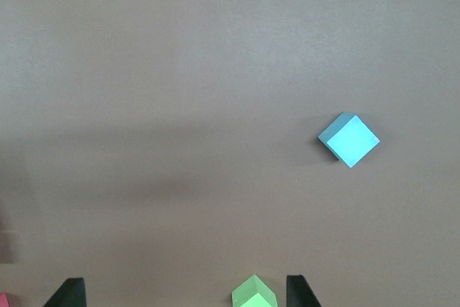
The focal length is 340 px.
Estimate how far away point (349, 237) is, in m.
0.626
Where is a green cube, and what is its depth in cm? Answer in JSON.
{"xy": [255, 304], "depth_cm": 60.1}
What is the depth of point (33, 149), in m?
0.623
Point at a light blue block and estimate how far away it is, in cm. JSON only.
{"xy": [347, 137], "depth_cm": 52.8}
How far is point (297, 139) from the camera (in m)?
0.592
